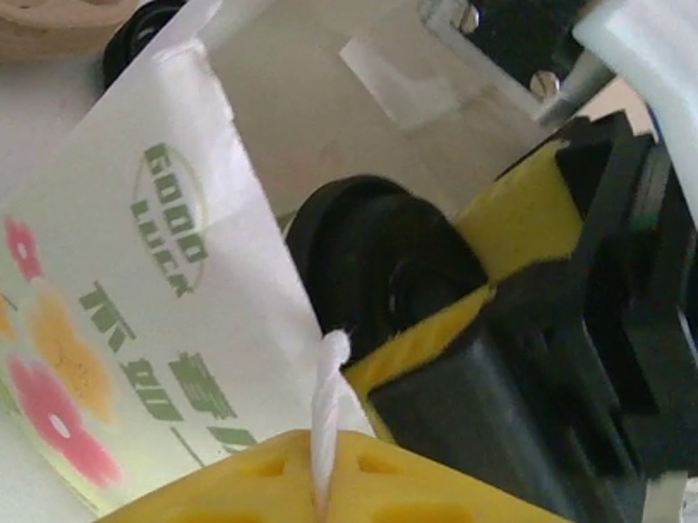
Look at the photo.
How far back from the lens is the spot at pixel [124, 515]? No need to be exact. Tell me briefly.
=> Roughly 7cm.
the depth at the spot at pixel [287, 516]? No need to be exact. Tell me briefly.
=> About 7cm.
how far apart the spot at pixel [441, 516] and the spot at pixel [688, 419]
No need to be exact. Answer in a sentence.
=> I'd say 7cm.
